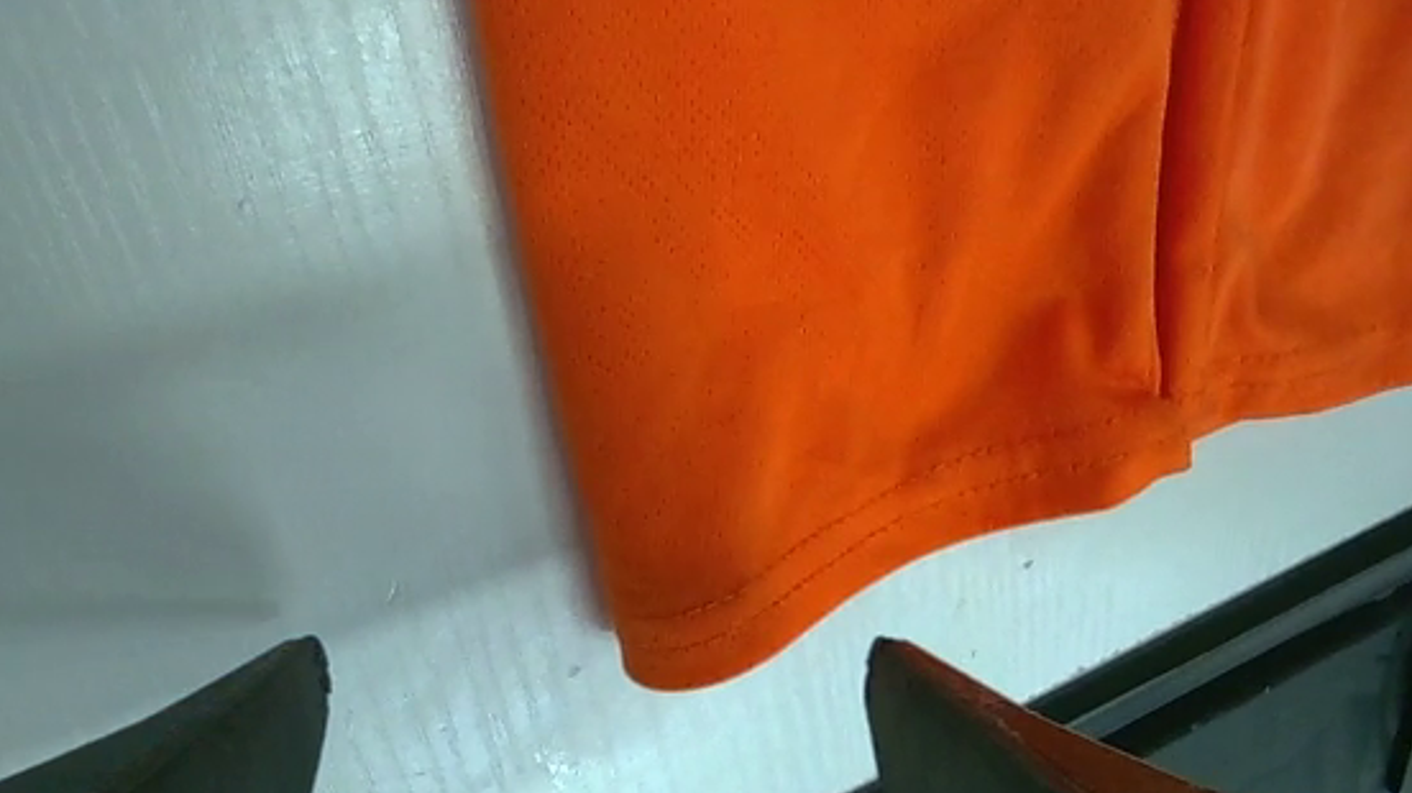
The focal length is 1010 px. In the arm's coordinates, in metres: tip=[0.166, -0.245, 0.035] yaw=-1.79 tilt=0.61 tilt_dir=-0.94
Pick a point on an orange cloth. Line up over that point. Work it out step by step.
Orange cloth: pixel (924, 221)
Where the gripper would land: (529, 585)
Offset right in the picture ≈ 0.069 m
Offset up in the picture ≈ 0.056 m
Picture right, in the arm's axes = (cos(yaw), sin(yaw)) = (cos(-1.79), sin(-1.79)) = (-0.217, -0.976)
Picture up, in the arm's axes = (-sin(yaw), cos(yaw)) = (0.976, -0.217)
Move = offset right * picture right + offset up * picture up = 0.069 * (-0.217, -0.976) + 0.056 * (0.976, -0.217) = (0.040, -0.079) m
New position = tip + move = (0.166, -0.245) + (0.040, -0.079) = (0.206, -0.324) m
Distance to move = sqrt(0.040^2 + (-0.079)^2) = 0.089 m
Lined up before moving (within 0.02 m)? 0.089 >= 0.02, so no
